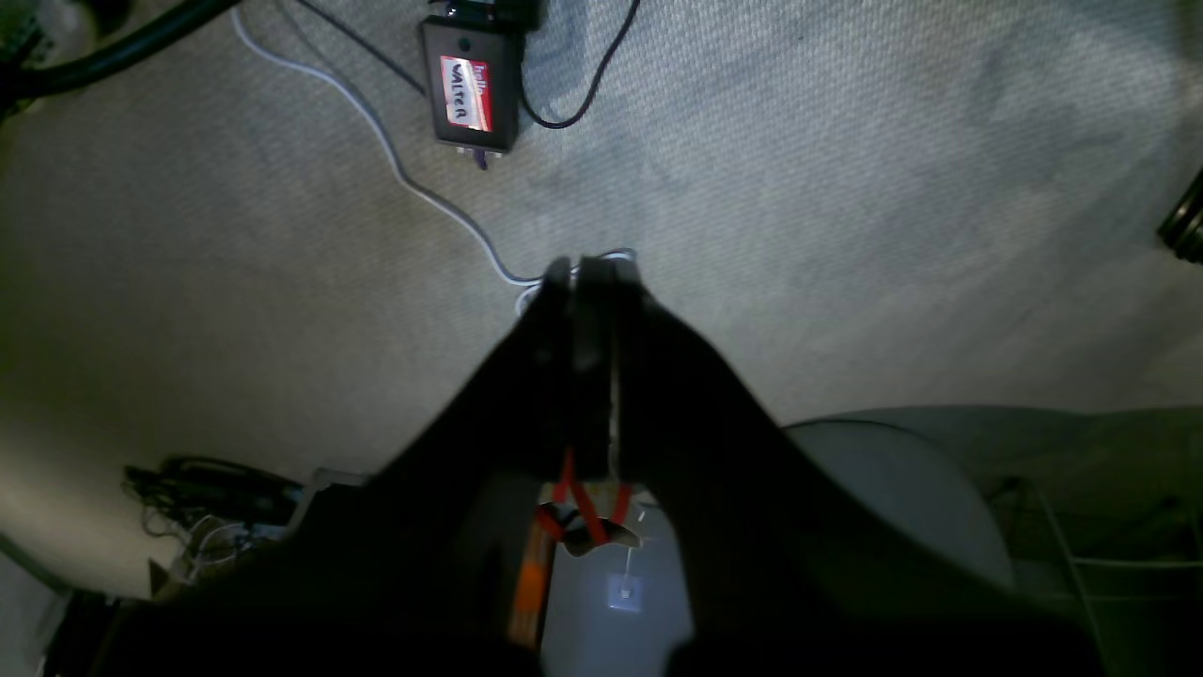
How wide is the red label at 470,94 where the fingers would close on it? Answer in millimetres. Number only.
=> 54
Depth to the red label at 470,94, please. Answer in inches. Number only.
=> 22.2
